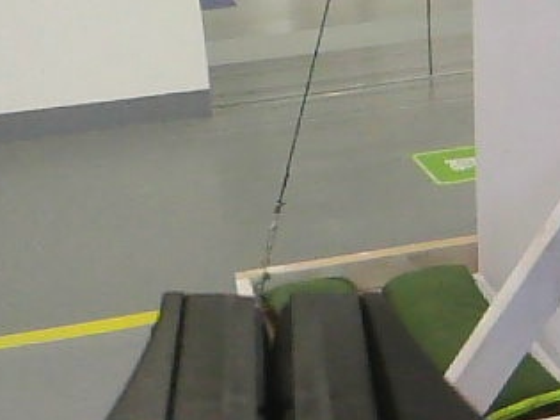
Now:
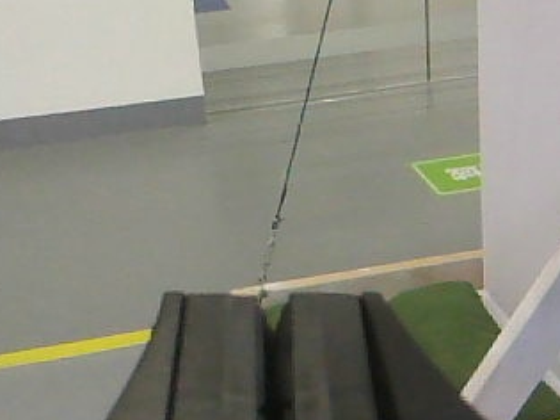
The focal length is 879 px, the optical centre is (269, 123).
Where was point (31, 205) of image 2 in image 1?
[41, 194]
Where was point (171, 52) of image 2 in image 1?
[178, 47]
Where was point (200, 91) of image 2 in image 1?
[205, 85]
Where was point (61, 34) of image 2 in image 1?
[70, 29]
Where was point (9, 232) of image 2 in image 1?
[20, 220]
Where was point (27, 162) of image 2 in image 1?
[37, 154]
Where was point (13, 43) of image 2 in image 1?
[23, 37]
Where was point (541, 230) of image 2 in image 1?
[531, 213]
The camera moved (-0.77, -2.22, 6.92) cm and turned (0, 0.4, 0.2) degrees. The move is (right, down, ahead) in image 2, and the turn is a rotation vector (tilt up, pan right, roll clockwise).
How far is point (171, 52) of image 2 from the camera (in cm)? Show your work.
Same point in image 1: (178, 47)
Lens distortion: small
Corrected for the turn = (178, 47) rotated by (0, -0.4, -0.2) degrees = (172, 47)
Shift in y = 47 - 52 = -5 px, too small to triangulate
Depth ≈ 320.8 cm
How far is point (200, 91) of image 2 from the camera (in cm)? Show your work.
Same point in image 1: (205, 85)
Lens distortion: small
Corrected for the turn = (205, 85) rotated by (0, -0.4, -0.2) degrees = (199, 85)
Shift in y = 85 - 91 = -6 px, too small to triangulate
Depth ≈ 326.8 cm
